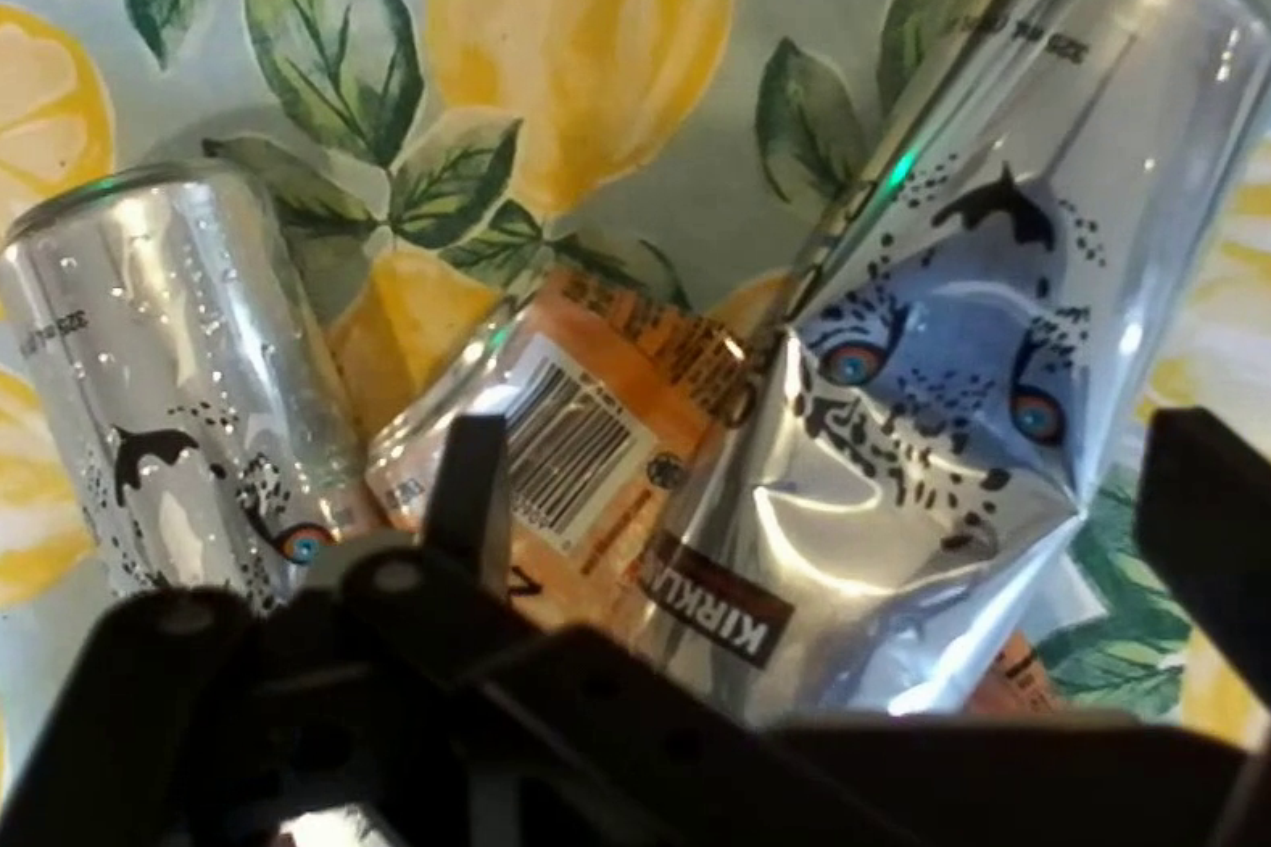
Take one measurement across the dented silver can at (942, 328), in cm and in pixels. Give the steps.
Physical size ~ 5.6 cm
Endpoints: (805, 255), (1115, 421)
Apparent size = sqrt((1115 - 805)**2 + (421 - 255)**2) = 352 px
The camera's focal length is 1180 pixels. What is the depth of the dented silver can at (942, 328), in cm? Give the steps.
Depth = focal length * physical size / apparent size = 1180 * 5.6 / 352 = 18.8 cm
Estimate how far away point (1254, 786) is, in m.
0.08
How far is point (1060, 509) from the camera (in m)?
0.18
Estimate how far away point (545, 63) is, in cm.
26.2
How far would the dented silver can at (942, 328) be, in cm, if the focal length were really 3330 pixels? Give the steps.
Depth = focal length * physical size / apparent size = 3330 * 5.6 / 352 = 53.0 cm
